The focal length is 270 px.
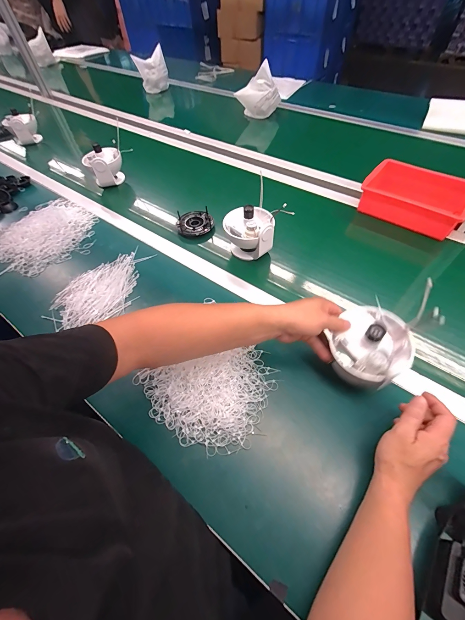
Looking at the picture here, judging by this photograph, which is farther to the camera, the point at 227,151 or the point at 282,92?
the point at 282,92

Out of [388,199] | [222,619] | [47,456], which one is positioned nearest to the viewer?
[47,456]

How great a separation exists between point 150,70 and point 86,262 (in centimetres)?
116.3

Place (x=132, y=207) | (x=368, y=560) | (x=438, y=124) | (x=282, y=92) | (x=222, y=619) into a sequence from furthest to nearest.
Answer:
(x=282, y=92), (x=438, y=124), (x=132, y=207), (x=368, y=560), (x=222, y=619)

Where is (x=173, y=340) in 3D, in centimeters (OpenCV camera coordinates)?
(-8.4, 4.3, 38.3)

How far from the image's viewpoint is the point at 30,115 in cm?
105.2

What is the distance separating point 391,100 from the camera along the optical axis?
4.027ft

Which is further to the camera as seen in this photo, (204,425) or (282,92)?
(282,92)

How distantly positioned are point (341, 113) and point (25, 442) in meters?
1.456

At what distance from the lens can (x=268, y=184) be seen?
2.782 feet

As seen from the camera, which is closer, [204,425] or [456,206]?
[204,425]

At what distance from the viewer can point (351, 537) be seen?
0.328 m

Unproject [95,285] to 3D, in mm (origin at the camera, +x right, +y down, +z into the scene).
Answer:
(-316, -56, 620)

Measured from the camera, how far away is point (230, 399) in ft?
1.462

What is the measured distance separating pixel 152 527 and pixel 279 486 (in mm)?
200

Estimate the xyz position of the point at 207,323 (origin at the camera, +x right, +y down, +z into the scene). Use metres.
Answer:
(-0.036, 0.020, 0.392)

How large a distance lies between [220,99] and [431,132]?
4.559ft

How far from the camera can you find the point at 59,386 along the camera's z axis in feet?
0.902

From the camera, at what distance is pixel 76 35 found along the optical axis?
183.2 centimetres

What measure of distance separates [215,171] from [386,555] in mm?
1063

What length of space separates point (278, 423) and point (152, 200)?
892 millimetres

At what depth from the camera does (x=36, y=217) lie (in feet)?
2.498

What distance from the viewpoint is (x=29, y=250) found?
0.695 metres
